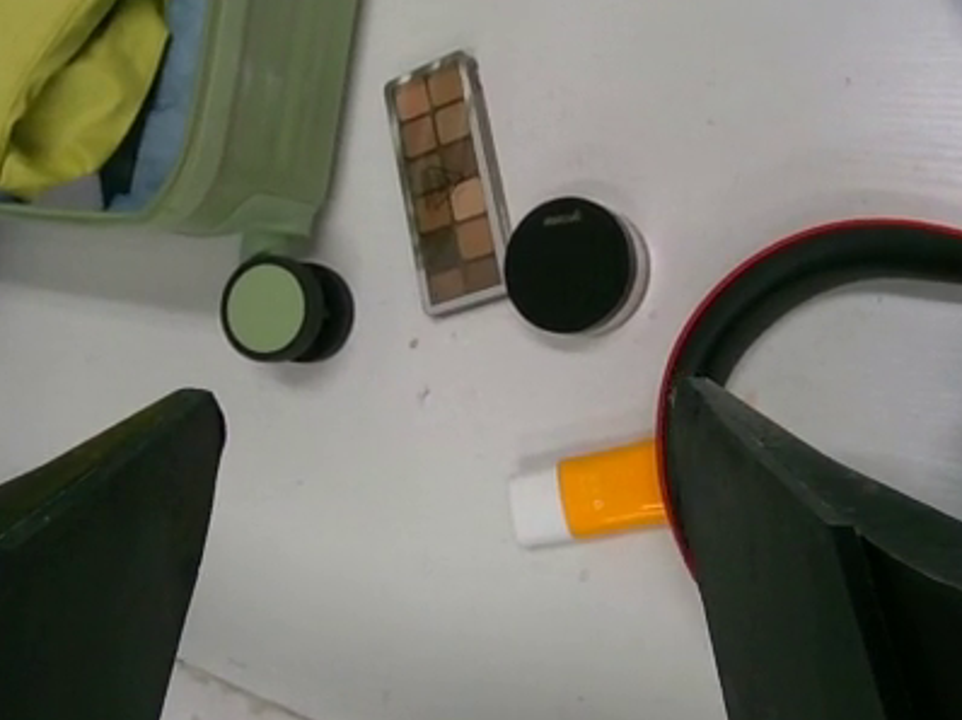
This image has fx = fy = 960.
Query: After an up-down flip of the picture, where would the luggage wheel at x=284, y=310 sit relative to the round black compact at x=571, y=266: left or right?
1) right
2) left
Result: 2)
Query: If this photo is mirrored horizontally, which side of the luggage wheel at x=284, y=310 will the eyeshadow palette at x=453, y=177 be on, left or right?
1) left
2) right
Result: 1)
Query: Turning the photo 90 degrees so its right edge becomes the bottom, would the orange tube at x=593, y=494 be above or below the gripper?
1) below
2) above
Result: 1)
